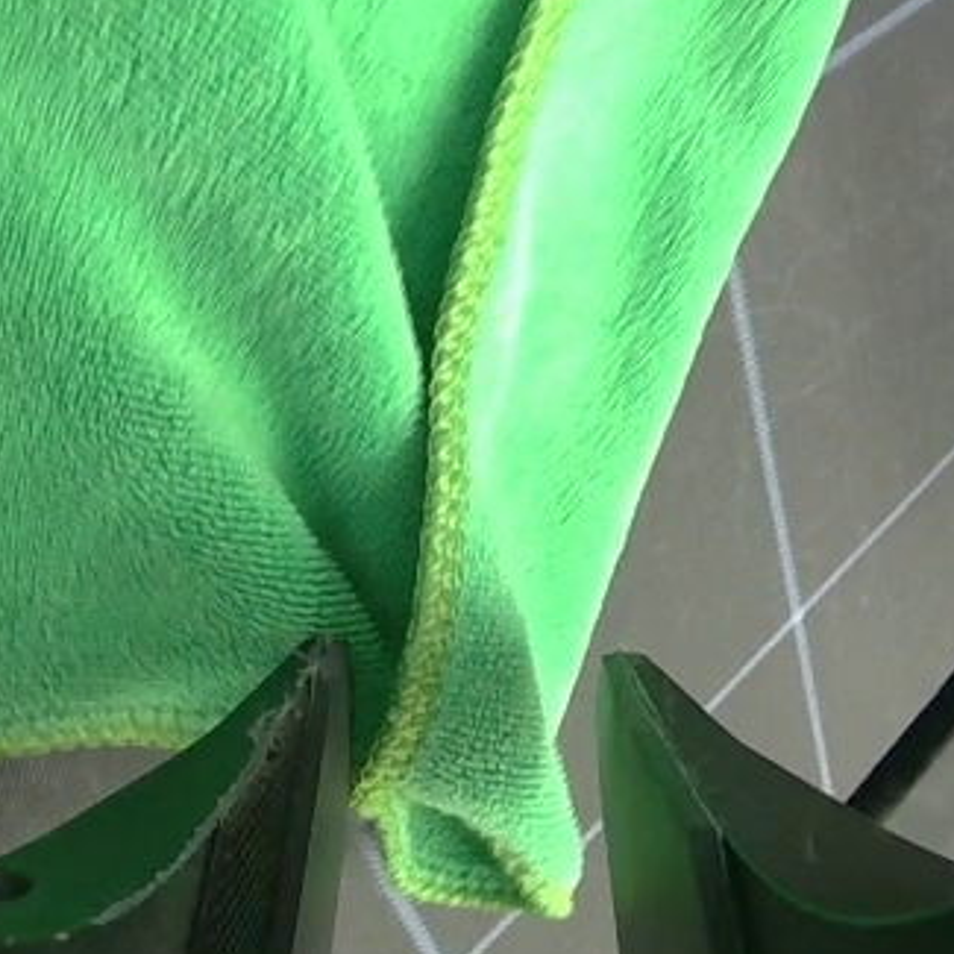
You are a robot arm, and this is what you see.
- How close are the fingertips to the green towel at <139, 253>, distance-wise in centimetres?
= 6.5
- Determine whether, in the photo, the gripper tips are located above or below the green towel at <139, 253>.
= below
